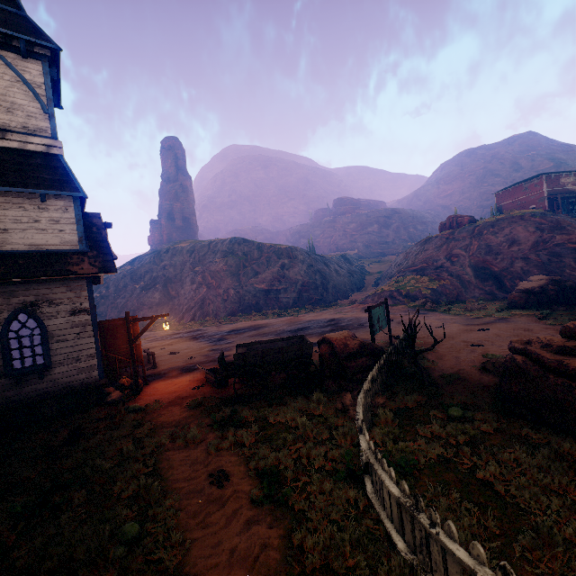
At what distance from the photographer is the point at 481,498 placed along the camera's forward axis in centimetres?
455

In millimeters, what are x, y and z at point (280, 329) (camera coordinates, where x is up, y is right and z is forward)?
(-3467, -634, 23859)

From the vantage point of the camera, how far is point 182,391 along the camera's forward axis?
11.3 m

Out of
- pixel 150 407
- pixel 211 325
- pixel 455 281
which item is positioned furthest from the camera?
pixel 211 325

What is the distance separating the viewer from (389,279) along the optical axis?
3719cm

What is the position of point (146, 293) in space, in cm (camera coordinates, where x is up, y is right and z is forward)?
(-96, -2324, 4722)

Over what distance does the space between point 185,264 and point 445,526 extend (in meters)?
52.9

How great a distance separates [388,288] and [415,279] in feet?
10.9

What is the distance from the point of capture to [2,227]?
31.3 ft

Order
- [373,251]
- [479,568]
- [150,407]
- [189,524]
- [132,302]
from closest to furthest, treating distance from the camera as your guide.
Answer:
[479,568] < [189,524] < [150,407] < [132,302] < [373,251]

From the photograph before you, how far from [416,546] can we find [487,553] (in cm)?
84

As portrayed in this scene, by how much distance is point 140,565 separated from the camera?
3.90m

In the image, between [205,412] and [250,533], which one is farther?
[205,412]

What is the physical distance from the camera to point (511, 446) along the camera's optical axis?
18.7 feet

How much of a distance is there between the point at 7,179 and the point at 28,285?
3.58 metres

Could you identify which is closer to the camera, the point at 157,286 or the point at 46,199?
the point at 46,199

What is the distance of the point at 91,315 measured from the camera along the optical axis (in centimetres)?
1080

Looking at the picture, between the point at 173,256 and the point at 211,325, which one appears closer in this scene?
the point at 211,325

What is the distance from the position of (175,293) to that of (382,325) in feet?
130

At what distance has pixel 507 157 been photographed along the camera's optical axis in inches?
2943

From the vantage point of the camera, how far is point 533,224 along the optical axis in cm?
2844

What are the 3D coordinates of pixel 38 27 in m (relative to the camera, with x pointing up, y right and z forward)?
(9.72, -9.32, 10.74)

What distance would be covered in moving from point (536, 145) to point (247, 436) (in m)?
106
